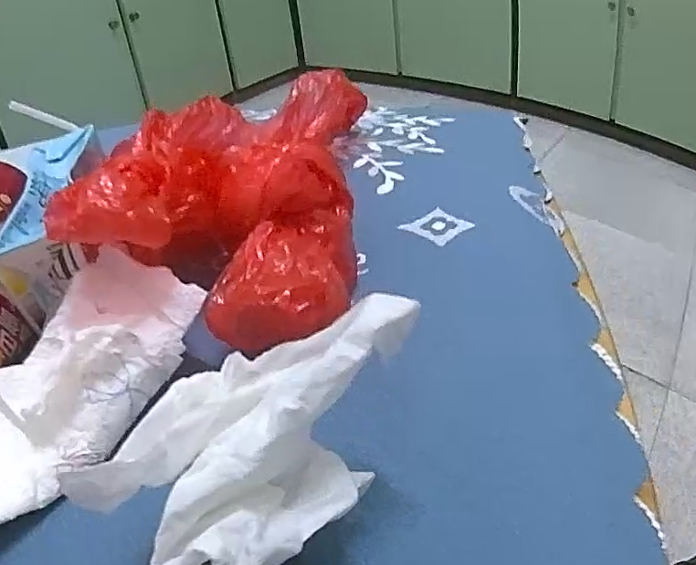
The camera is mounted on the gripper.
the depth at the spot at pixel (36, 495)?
0.133 m
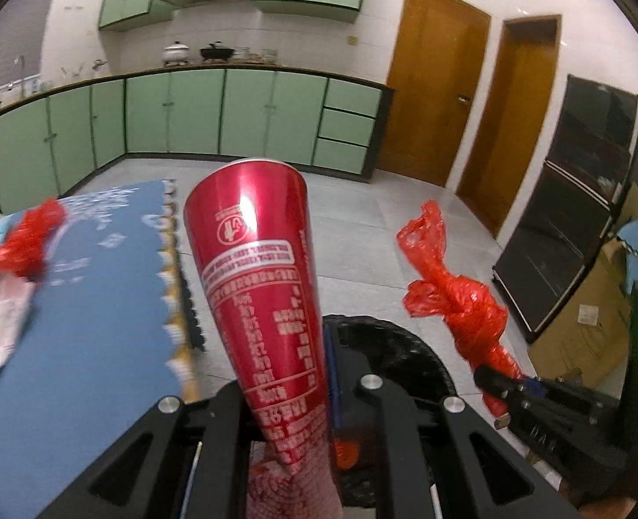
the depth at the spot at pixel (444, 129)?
2.233 m
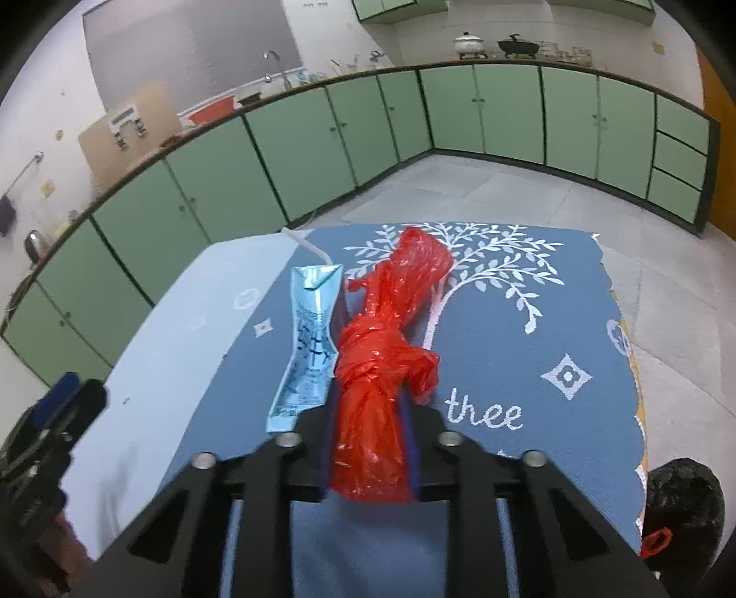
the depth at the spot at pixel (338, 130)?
1.395 m
